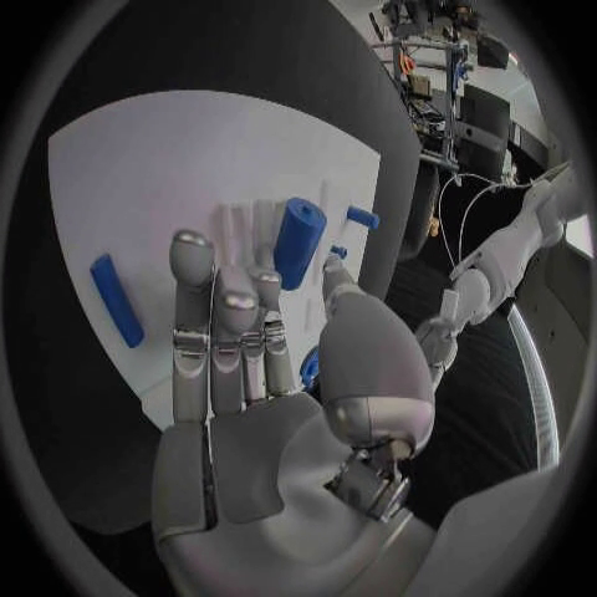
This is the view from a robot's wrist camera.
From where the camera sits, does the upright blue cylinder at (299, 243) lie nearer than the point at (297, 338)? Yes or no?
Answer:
Yes.
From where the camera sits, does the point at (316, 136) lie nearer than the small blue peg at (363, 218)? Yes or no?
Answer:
Yes.
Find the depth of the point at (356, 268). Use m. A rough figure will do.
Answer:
0.31 meters.
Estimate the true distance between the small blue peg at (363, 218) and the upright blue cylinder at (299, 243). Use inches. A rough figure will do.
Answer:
5 inches.
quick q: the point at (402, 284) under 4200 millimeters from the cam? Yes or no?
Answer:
Yes.
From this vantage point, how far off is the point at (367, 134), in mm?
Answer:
193 millimeters.
